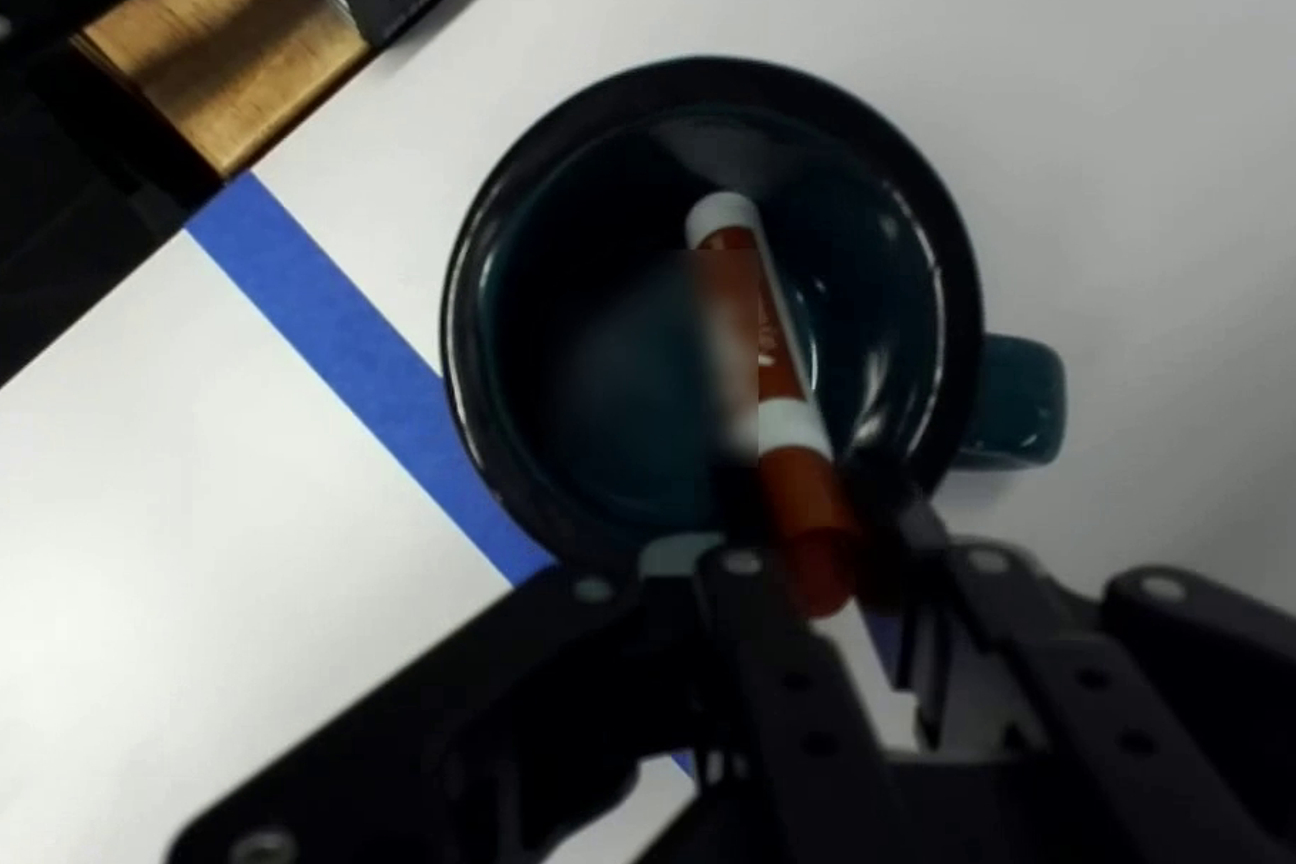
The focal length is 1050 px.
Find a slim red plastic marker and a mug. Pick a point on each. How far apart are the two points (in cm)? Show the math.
Slim red plastic marker: pixel (777, 424), depth ≈ 16.8 cm
Mug: pixel (568, 317), depth ≈ 27.2 cm
Offset in the image plane ≈ 4.6 cm
Depth offset = 27.2 - 16.8 = 10.4 cm
Total distance = √(offset in the image plane² + depth offset²) = √(4.6² + 10.4²) = 11.4 cm
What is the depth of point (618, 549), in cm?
18.9
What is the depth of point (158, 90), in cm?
28.3
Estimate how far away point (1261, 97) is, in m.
0.30
